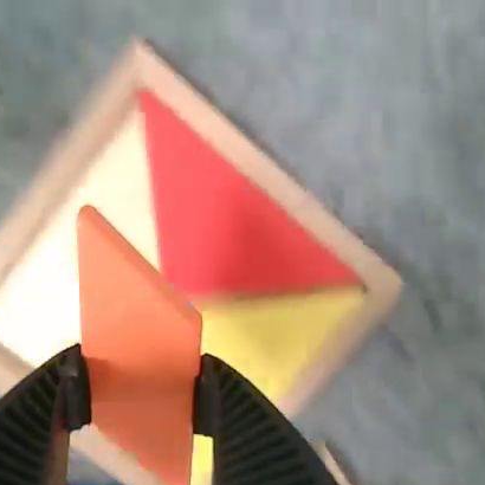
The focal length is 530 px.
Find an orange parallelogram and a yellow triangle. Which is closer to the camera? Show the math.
Orange parallelogram: at (137, 336), depth ≈ 12.0 cm
Yellow triangle: at (285, 336), depth ≈ 19.3 cm
Depths: 12.0 < 19.3
Closer: orange parallelogram
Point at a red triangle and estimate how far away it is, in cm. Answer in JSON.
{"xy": [232, 225], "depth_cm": 18.0}
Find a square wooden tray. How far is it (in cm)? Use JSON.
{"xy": [31, 214], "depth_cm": 17.8}
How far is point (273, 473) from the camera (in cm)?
9.0
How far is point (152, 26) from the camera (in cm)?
17.7
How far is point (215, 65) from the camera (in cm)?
18.0
